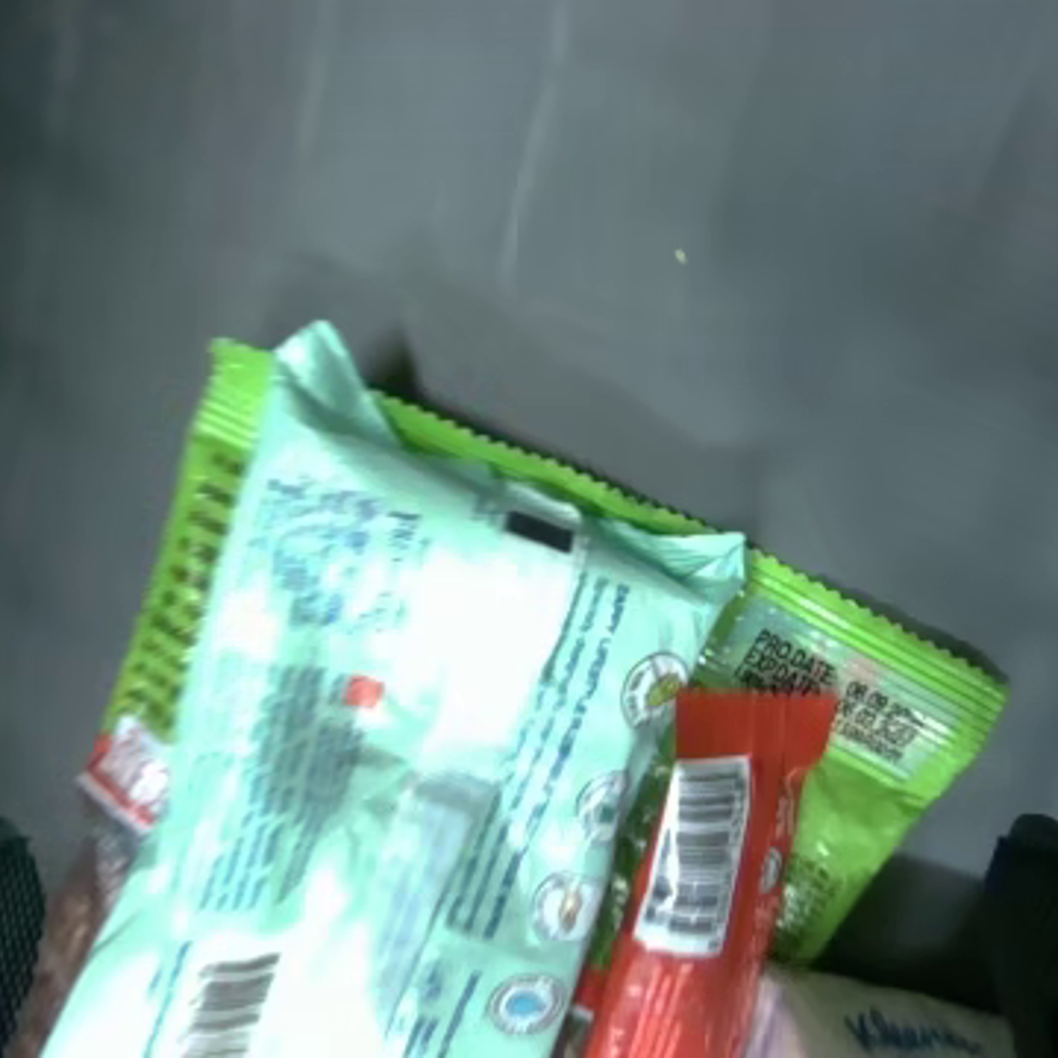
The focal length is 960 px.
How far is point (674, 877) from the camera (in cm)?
15.1
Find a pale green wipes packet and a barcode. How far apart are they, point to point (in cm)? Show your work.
Pale green wipes packet: at (448, 645), depth ≈ 14.3 cm
Barcode: at (703, 821), depth ≈ 15.1 cm
Offset in the image plane ≈ 4.9 cm
Depth offset = 15.1 - 14.3 = 0.8 cm
Total distance = √(offset in the image plane² + depth offset²) = √(4.9² + 0.8²) = 5.0 cm
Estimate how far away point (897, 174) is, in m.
0.14
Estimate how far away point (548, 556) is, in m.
0.14
